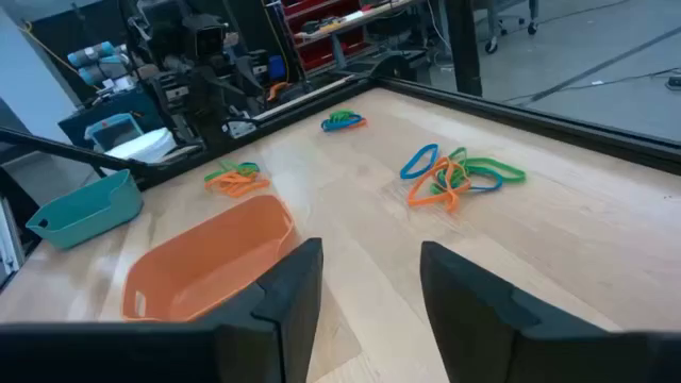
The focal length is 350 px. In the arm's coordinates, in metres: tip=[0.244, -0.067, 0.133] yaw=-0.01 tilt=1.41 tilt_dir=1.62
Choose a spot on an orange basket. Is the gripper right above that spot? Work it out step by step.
Orange basket: pixel (187, 276)
Where the gripper would land: below the image
Gap right in the image ≈ -0.225 m
Gap up in the image ≈ 0.180 m
Image right, in the arm's axes = (cos(yaw), sin(yaw)) = (cos(-0.01), sin(-0.01)) = (1.000, -0.010)
Image up, in the arm's axes = (-sin(yaw), cos(yaw)) = (0.010, 1.000)
Move = gap right × image right + gap up × image up = -0.225 × (1.000, -0.010) + 0.180 × (0.010, 1.000) = (-0.223, 0.182) m
Goal = tip + move = (0.244, -0.067) + (-0.223, 0.182) = (0.021, 0.115) m
Distance to move = √((-0.223)² + 0.182²) = 0.288 m
Lined up (within 0.02 m)? 0.288 ≥ 0.02, so no
